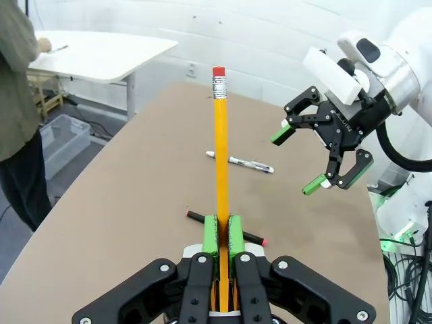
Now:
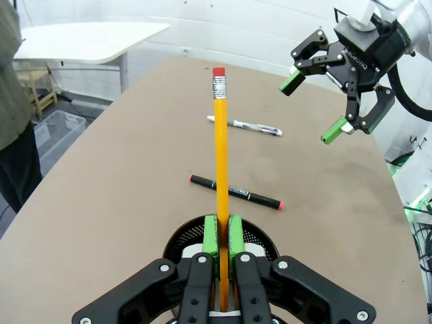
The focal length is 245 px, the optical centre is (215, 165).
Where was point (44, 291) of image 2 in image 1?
[59, 304]
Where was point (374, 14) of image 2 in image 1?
[361, 90]
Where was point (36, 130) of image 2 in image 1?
[42, 132]
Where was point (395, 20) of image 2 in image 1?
[382, 89]
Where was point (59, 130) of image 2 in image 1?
[63, 134]
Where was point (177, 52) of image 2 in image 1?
[184, 66]
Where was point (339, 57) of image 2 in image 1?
[327, 117]
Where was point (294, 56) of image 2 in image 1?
[287, 110]
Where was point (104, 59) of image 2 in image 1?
[112, 79]
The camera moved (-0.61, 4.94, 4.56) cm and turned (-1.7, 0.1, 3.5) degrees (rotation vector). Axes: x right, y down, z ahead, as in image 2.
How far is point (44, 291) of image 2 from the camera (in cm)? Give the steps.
In image 1: (59, 304)
Lens distortion: too large to triangulate
Depth ≈ 19.2 cm
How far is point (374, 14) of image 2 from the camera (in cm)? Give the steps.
In image 1: (361, 90)
Lens distortion: too large to triangulate
Depth ≈ 16.3 cm
